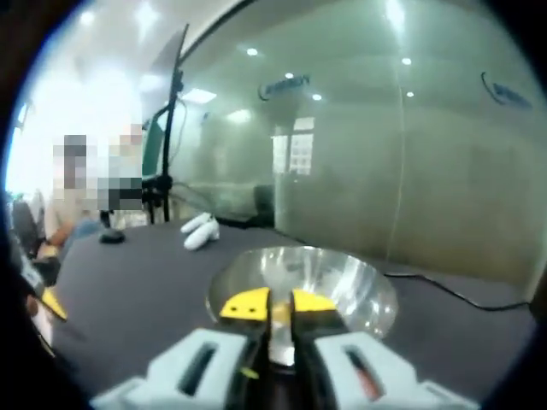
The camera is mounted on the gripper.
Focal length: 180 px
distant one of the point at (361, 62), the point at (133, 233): point at (133, 233)
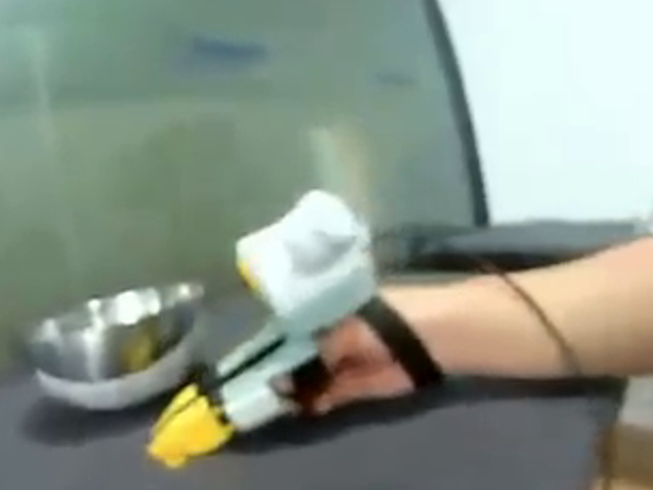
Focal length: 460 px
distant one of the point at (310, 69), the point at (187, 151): point at (310, 69)
